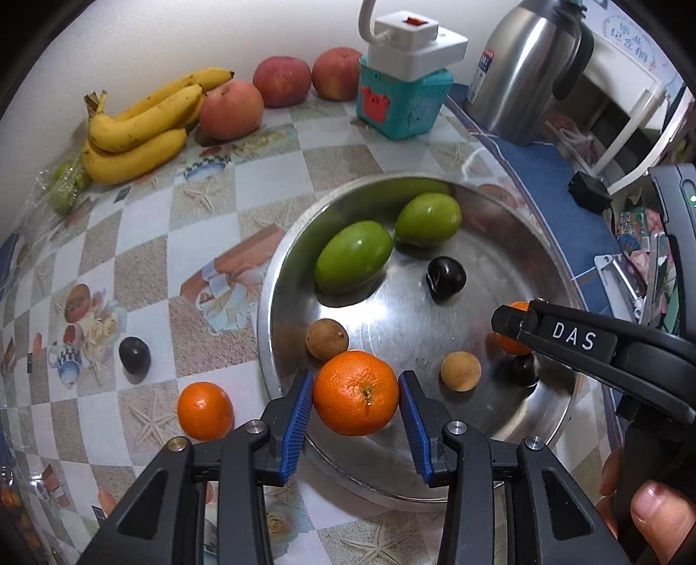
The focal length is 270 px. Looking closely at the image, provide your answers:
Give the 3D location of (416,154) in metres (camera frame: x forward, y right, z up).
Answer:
(0.237, 0.066, 0.156)

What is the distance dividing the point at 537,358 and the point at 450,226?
0.411 feet

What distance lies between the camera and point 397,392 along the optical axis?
0.111 m

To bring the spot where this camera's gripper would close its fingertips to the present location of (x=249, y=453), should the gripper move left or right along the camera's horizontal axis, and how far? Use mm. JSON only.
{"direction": "left", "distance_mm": 28}

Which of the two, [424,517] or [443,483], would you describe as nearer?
[443,483]

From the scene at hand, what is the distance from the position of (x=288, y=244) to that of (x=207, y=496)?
0.580 feet

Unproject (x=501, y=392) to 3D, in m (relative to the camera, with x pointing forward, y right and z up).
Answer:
(0.167, 0.109, -0.063)

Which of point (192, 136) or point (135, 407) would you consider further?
point (192, 136)

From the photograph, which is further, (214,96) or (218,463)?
(214,96)

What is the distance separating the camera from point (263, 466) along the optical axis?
61 mm

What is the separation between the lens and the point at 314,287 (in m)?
0.173

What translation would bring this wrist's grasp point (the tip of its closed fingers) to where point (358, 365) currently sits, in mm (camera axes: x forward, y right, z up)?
(-20, 3, 10)

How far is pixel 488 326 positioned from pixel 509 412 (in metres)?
0.068

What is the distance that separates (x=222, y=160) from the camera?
0.701ft

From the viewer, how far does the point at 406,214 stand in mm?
177

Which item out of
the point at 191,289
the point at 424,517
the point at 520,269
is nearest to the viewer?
the point at 424,517

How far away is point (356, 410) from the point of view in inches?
3.93

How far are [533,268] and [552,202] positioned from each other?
147 millimetres

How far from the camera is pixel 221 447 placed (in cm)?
6.8

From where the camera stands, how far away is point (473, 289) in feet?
0.629

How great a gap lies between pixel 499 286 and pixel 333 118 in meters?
0.248

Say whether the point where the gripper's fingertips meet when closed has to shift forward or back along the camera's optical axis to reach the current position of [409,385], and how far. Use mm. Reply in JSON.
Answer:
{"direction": "back", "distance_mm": 28}

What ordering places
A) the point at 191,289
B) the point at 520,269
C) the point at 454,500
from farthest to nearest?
the point at 520,269 > the point at 191,289 > the point at 454,500

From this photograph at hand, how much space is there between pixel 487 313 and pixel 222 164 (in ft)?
0.893

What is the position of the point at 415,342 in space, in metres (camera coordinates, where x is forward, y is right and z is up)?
(0.175, 0.042, -0.024)

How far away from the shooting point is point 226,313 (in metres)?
0.170

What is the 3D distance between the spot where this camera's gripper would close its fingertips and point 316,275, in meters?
0.067
